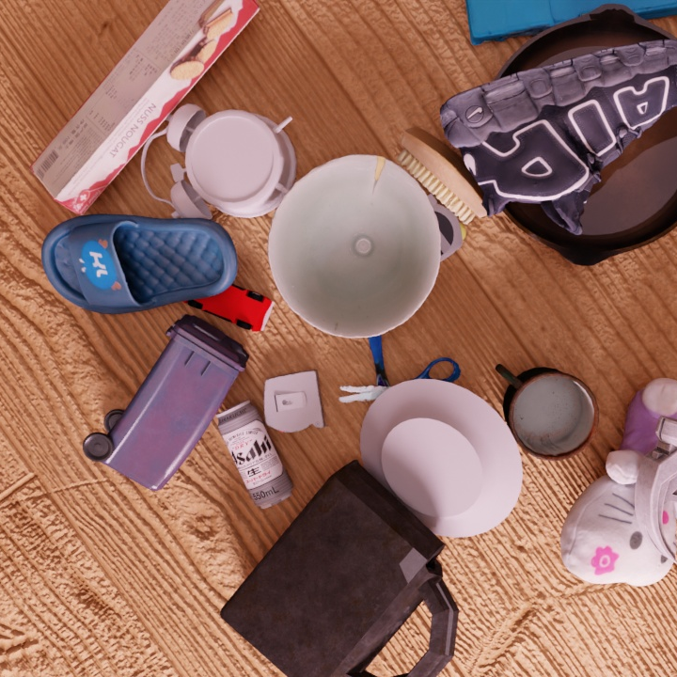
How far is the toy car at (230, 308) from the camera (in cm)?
88.7
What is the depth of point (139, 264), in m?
0.83
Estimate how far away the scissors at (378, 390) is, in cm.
88.2
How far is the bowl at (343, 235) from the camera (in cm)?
85.5
